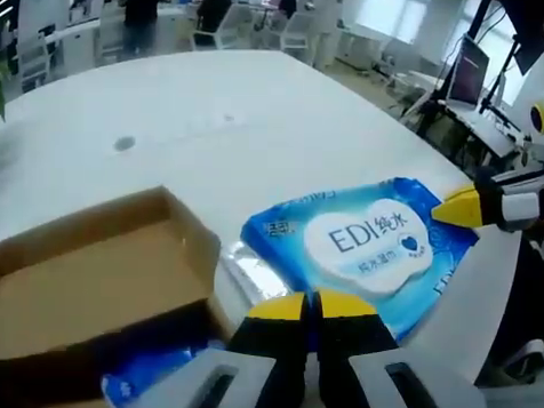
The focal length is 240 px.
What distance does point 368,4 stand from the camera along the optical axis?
3.339 m

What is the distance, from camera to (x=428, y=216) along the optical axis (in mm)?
179

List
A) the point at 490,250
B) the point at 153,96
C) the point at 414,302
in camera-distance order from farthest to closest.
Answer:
1. the point at 153,96
2. the point at 490,250
3. the point at 414,302

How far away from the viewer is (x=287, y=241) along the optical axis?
14.6 centimetres

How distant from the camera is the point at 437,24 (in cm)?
261.3

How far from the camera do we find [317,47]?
9.708 ft

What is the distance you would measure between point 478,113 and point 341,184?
792 millimetres

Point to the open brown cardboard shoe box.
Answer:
(76,290)

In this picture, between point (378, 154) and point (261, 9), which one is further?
point (261, 9)

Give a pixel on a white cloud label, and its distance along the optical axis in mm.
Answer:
(367, 249), 150 mm

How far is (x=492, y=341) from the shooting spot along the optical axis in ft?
0.631

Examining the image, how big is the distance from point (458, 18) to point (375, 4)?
5.763ft

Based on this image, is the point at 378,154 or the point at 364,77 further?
the point at 364,77

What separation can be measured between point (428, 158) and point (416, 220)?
1.423 feet

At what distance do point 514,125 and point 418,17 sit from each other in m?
3.676

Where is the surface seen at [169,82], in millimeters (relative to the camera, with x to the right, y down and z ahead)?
(-289, -312, 550)

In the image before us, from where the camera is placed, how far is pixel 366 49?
364.1cm

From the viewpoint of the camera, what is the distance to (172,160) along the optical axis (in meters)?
0.353

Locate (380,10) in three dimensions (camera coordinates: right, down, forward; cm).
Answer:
(197.4, -382.5, 327.1)
